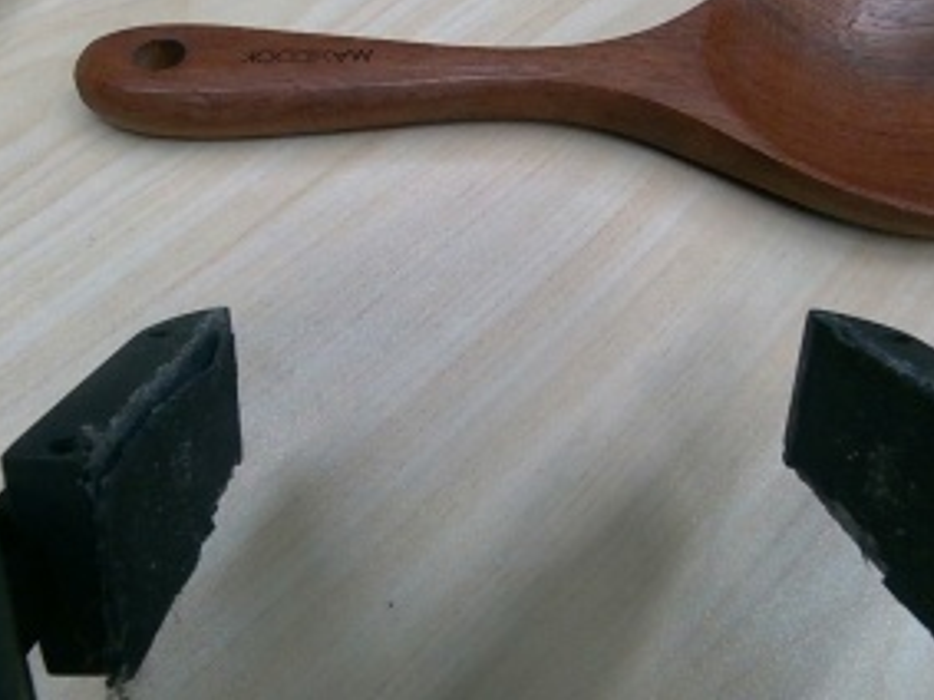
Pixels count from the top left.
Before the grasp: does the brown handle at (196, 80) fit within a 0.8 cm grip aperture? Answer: Nope
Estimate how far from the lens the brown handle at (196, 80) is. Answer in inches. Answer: 5.6 in
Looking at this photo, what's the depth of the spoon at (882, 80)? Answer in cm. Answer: 16.0 cm
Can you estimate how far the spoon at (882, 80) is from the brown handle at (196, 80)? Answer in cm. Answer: 14.9 cm
